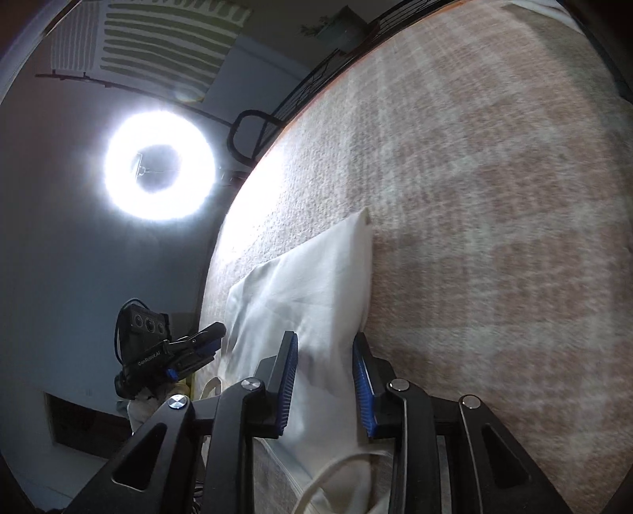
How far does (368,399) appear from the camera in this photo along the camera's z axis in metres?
0.080

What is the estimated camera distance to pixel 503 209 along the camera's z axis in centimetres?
7.3

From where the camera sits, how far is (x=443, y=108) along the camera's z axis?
102 millimetres

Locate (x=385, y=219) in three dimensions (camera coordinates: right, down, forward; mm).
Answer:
(37, -30, 129)

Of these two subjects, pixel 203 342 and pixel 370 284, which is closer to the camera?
pixel 370 284

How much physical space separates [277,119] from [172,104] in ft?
1.590

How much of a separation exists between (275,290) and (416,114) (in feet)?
0.557

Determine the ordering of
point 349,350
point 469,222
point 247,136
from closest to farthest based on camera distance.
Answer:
point 469,222, point 349,350, point 247,136

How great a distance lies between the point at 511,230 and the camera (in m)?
0.070

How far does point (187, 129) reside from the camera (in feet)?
1.394

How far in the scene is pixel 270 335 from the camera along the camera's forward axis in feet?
0.614

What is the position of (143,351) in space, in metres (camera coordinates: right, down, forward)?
(-0.243, 0.108, 0.258)

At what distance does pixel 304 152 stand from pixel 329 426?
0.270 metres

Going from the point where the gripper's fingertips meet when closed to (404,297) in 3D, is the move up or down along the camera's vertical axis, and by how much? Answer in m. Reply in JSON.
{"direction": "up", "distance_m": 0.025}

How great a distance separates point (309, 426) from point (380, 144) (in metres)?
0.184

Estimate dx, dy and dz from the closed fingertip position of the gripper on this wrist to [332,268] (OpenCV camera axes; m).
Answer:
(0.007, -0.039, 0.012)

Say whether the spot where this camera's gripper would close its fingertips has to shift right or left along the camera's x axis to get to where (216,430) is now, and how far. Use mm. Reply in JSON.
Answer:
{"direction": "left", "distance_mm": 31}

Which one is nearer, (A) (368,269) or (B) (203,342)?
(A) (368,269)

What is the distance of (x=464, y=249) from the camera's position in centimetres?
8.7

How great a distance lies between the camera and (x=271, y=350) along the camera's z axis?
7.09 inches

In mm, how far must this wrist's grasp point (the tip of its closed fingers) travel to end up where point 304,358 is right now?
20

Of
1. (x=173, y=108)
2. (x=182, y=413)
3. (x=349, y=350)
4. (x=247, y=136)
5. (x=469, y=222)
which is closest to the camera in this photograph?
(x=182, y=413)

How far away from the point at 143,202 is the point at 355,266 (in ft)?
2.023

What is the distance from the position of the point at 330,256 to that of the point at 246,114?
105.1 centimetres

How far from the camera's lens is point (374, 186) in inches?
5.60

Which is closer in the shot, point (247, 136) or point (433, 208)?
point (433, 208)

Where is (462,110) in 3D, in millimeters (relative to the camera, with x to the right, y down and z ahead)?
(77, -87, 91)
